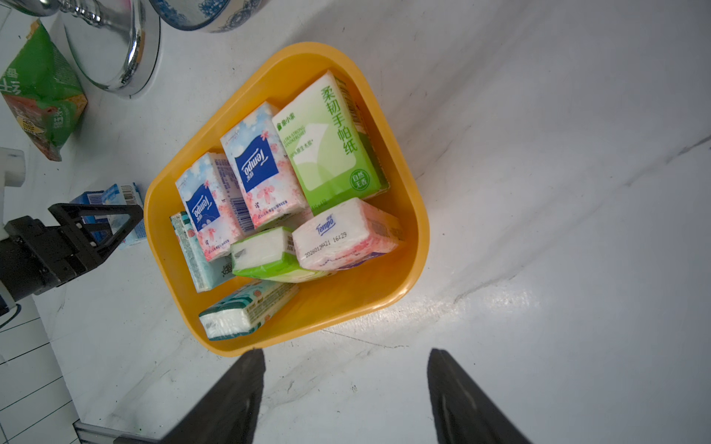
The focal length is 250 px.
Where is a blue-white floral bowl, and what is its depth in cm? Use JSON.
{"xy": [230, 14], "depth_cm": 18.4}
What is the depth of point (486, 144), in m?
0.174
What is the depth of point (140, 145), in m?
0.321
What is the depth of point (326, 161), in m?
0.157
